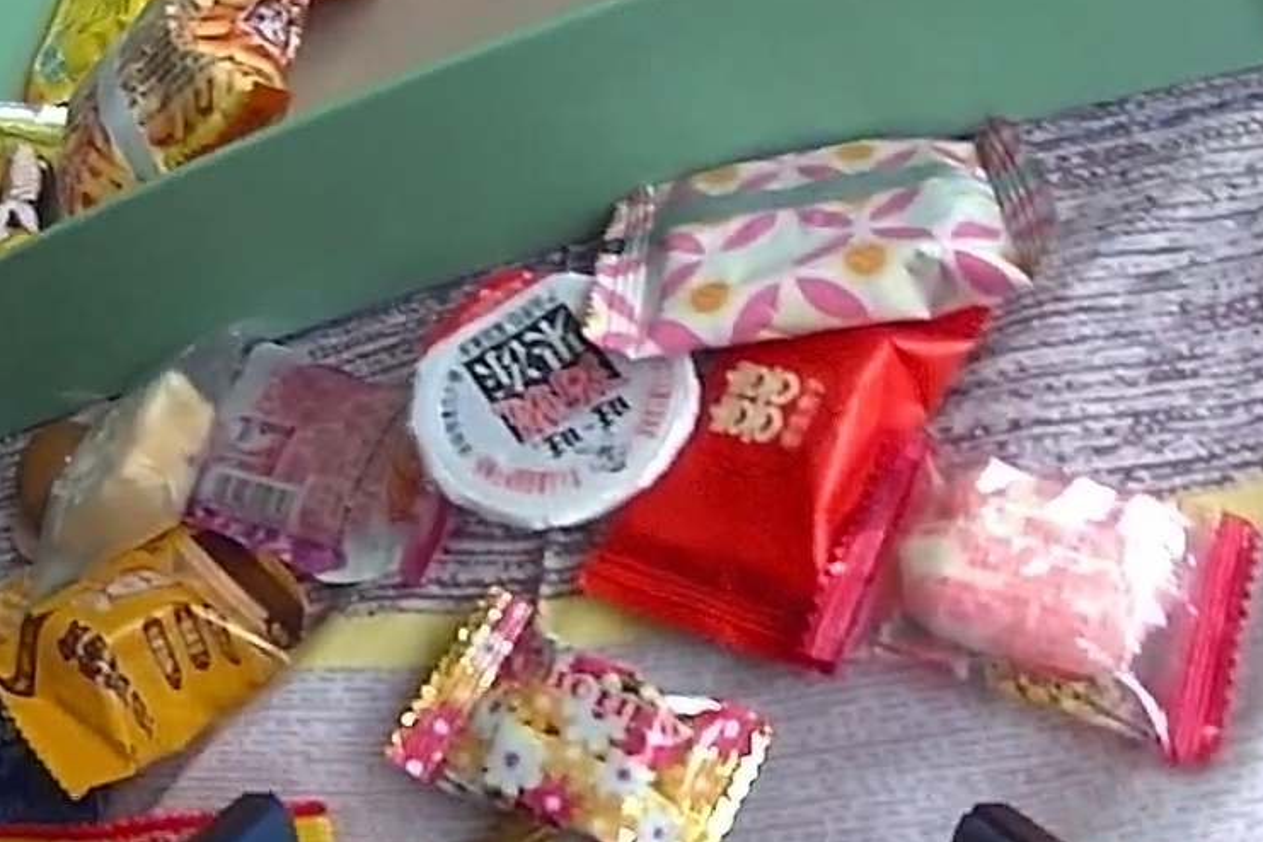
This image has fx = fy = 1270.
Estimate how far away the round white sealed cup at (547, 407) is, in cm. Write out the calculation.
Actual size ≈ 3.6 cm
Endpoints: (464, 509), (598, 347)
Apparent size = √((598 - 464)² + (509 - 347)²) = 210 px
Depth = focal length × actual size / apparent size = 1270 × 3.6 / 210 = 21.8 cm
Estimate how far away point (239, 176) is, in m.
0.246
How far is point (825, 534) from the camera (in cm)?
19.7
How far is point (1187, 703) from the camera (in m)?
0.168
